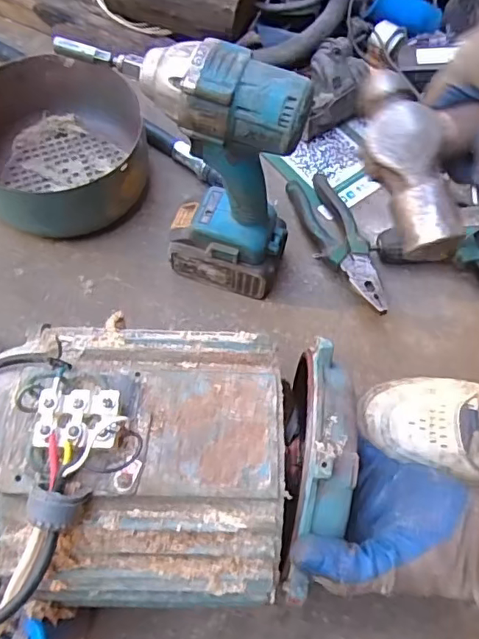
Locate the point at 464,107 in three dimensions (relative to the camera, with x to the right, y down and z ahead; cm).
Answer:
(14.7, -13.8, 35.0)

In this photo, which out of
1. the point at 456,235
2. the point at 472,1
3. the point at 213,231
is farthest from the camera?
the point at 472,1

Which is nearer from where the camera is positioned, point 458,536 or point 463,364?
point 458,536

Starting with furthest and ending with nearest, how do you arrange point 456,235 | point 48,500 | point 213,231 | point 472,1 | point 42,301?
point 472,1 → point 42,301 → point 213,231 → point 456,235 → point 48,500

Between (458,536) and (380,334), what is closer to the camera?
(458,536)

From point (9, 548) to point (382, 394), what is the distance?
0.318 m

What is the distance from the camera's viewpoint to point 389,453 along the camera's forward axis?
456 mm

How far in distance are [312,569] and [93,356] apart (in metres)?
0.184

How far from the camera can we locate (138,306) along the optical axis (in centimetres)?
56.4

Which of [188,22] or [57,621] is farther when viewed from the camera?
[188,22]

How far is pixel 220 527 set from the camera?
11.93 inches

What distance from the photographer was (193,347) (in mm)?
360

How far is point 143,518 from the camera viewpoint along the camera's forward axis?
0.305 meters

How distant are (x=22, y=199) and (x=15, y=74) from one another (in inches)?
6.94

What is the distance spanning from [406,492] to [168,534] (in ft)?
0.544

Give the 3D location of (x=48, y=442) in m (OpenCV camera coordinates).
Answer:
(-0.103, 0.066, 0.291)

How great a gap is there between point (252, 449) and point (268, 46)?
1.843 feet

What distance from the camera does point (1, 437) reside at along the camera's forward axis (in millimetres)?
312

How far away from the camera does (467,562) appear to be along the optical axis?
31.9cm

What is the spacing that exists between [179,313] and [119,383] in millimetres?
239

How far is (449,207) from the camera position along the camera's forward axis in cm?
33.2

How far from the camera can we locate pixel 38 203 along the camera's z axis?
1.686 feet

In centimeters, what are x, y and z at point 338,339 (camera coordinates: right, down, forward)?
(10.2, 2.1, 55.1)
